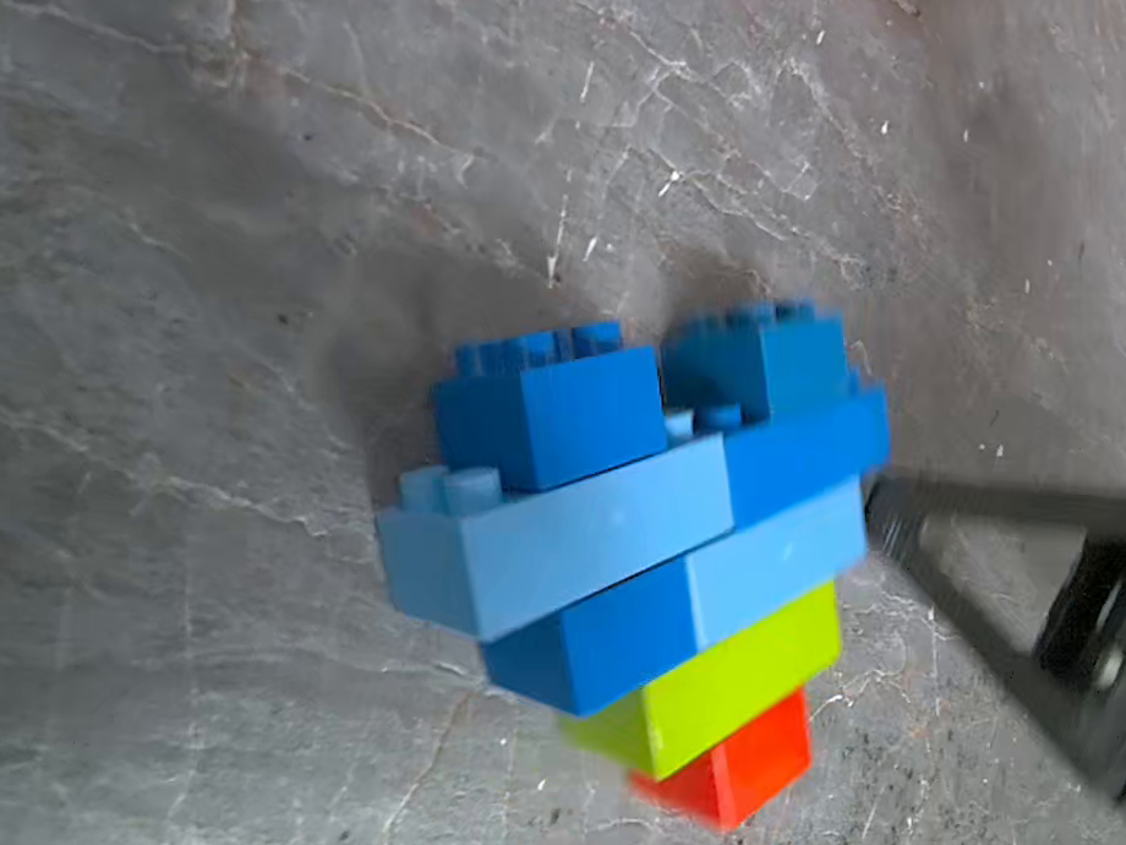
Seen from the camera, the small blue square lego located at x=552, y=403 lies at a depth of 0.14 meters.
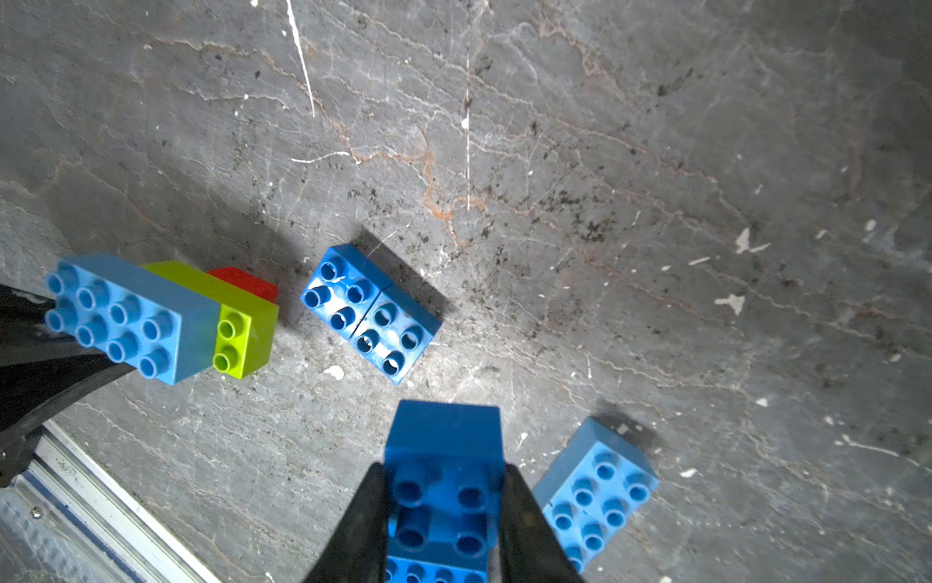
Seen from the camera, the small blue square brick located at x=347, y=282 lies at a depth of 0.15 meters.
